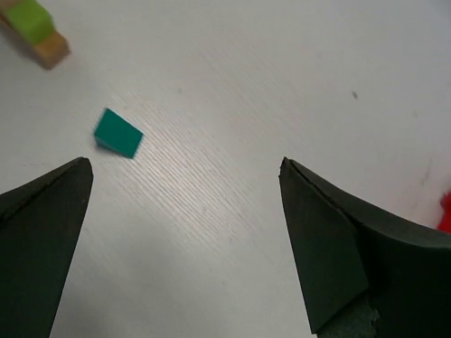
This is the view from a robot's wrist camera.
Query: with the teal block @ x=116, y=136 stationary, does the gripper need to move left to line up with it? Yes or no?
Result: yes
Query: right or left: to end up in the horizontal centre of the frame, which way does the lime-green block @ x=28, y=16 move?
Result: right
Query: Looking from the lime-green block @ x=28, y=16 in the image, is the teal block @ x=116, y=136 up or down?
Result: down
